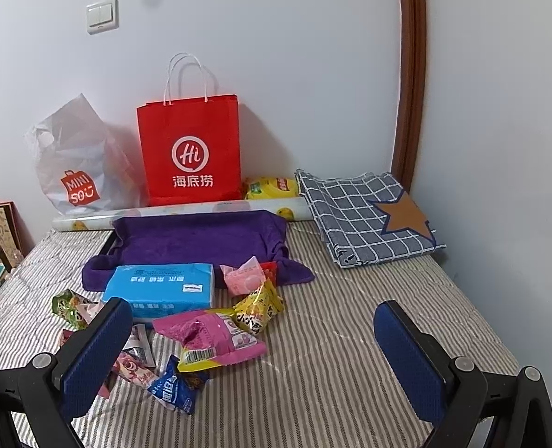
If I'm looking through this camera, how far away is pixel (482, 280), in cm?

The depth is 48.4cm.

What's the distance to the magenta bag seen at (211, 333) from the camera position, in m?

0.294m from the camera.

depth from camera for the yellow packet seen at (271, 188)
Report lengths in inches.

I'd say 28.1in.

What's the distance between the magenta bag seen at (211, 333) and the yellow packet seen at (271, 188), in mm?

About 473mm.

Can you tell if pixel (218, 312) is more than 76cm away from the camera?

No.

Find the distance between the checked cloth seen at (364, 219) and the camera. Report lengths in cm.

Close to 60.5cm.

